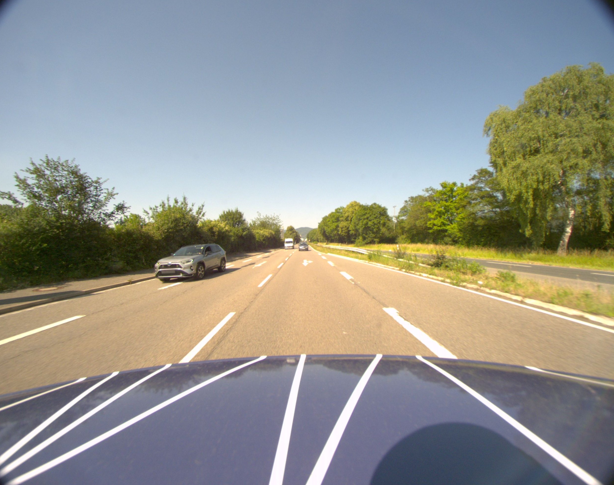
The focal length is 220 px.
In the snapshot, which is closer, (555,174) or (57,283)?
(57,283)

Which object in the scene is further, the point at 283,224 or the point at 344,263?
the point at 283,224

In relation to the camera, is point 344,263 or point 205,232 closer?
point 344,263

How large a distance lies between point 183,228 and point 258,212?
140 feet

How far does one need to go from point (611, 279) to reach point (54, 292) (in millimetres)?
23686

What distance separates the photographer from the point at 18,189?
881 centimetres

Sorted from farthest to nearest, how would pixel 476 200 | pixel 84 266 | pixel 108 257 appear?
1. pixel 476 200
2. pixel 108 257
3. pixel 84 266

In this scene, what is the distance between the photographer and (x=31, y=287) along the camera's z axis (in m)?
8.59

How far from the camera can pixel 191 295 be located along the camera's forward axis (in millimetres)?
7527

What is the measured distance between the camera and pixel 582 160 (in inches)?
598

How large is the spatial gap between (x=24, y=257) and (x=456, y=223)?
50.3 metres

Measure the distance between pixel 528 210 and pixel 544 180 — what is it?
7.86ft

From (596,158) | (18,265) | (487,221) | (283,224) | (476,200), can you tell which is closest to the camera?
(18,265)

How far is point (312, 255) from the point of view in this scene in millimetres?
27361

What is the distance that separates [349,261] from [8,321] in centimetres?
1690

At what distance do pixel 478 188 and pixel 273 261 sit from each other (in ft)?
102

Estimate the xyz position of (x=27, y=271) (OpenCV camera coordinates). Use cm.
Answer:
(-1118, 115, 883)

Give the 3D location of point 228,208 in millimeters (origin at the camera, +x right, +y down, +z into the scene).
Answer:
(-11683, -5063, 33340)

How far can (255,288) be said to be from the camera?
8186 mm

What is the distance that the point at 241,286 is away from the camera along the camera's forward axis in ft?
29.1

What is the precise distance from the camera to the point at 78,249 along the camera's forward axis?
34.7 ft

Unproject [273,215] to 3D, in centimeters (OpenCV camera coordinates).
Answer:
(-932, -728, 6177)

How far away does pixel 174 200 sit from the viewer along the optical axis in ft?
66.3
